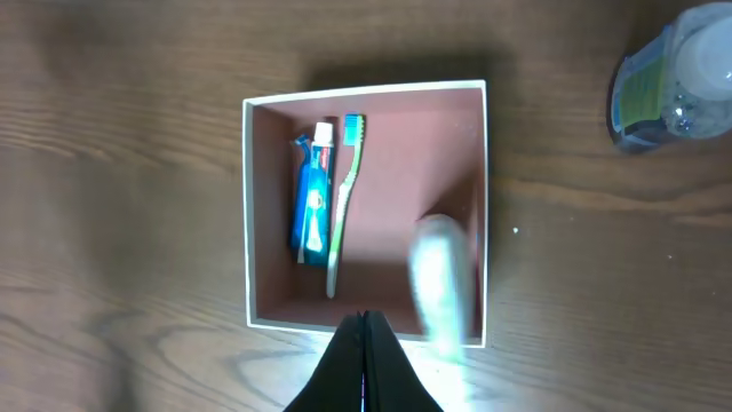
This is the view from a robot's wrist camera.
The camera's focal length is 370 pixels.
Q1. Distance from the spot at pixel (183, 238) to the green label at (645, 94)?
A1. 0.457m.

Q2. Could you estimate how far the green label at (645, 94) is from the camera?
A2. 0.250m.

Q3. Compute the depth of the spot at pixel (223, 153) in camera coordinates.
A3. 0.415m.

